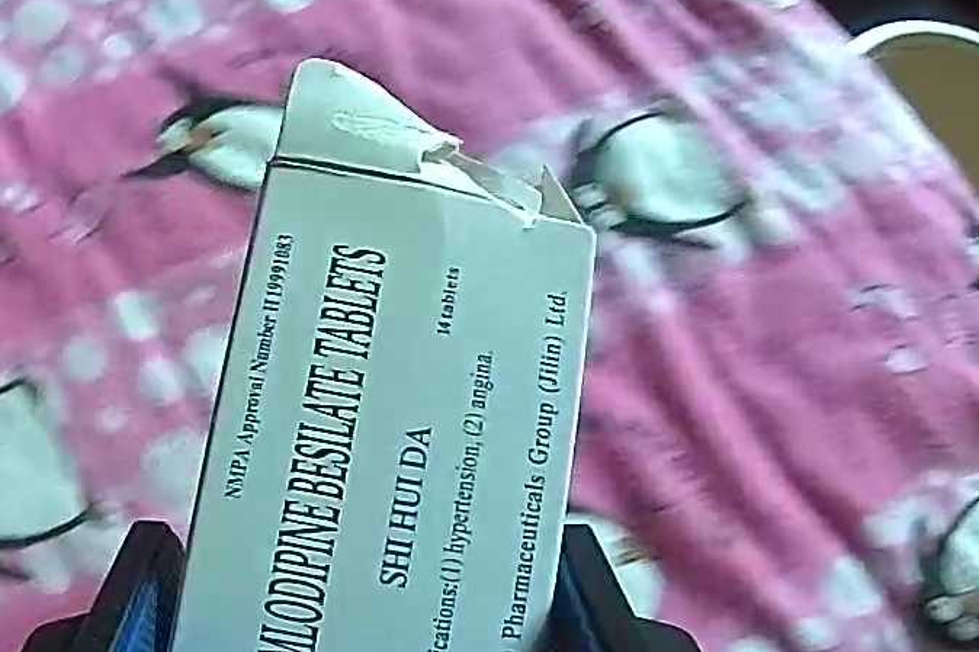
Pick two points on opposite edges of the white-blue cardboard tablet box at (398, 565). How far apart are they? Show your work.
Actual span ~ 4.5 cm
Endpoints: (191, 527), (552, 594)
Apparent span = sqrt((552 - 191)**2 + (594 - 527)**2) = 367 px
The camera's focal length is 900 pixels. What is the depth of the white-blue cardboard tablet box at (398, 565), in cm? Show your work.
Distance from the camera = focal length * actual span / apparent span = 900 * 4.5 / 367 = 11.0 cm
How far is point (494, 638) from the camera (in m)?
0.103
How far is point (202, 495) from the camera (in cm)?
10.6
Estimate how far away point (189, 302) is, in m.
0.221
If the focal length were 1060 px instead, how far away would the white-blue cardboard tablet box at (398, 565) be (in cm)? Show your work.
Distance from the camera = focal length * actual span / apparent span = 1060 * 4.5 / 367 = 13.0 cm
